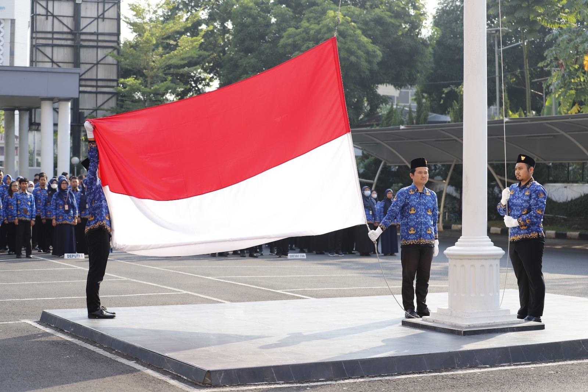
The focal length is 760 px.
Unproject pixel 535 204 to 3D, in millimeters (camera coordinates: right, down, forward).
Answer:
(2888, 99, 9023)

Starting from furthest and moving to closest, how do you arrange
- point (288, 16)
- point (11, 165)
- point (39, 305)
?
1. point (288, 16)
2. point (11, 165)
3. point (39, 305)

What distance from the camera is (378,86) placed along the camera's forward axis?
49.9 m

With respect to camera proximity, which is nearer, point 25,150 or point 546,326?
point 546,326

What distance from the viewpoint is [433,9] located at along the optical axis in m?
57.7

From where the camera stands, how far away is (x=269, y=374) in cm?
635

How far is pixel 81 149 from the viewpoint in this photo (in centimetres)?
5294

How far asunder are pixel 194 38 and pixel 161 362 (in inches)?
1603

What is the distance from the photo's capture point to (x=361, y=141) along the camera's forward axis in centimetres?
3169

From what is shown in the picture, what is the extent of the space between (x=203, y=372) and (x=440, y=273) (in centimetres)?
1089

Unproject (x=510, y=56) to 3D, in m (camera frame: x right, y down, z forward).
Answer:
(14.81, -9.56, 51.62)

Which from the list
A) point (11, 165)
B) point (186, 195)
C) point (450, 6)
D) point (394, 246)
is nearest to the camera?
point (186, 195)

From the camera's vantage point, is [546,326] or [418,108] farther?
[418,108]

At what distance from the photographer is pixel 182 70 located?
4550 cm

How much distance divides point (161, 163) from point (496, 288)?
397 centimetres

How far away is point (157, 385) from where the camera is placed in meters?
6.22

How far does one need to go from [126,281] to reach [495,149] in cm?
1897

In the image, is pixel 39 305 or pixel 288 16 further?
pixel 288 16

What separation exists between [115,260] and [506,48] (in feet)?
131

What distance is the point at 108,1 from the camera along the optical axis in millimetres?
50688

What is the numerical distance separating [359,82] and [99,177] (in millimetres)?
37543

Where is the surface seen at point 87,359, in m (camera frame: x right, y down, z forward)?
(-1.97, 1.55, 7.19)

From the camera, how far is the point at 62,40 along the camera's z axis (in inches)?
1992
